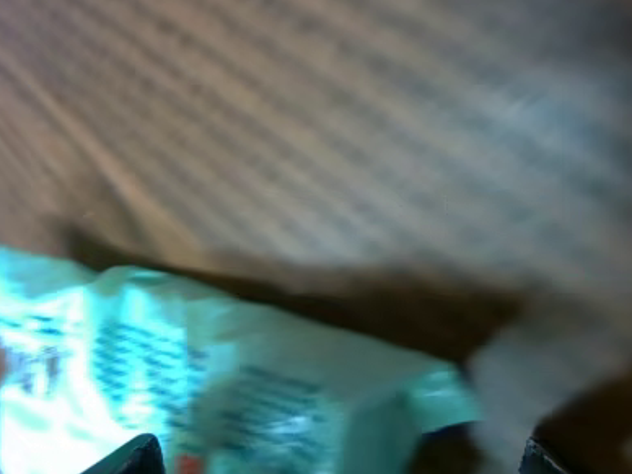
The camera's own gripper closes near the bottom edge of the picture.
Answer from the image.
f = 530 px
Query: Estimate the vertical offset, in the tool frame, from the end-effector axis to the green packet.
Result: 12 mm up
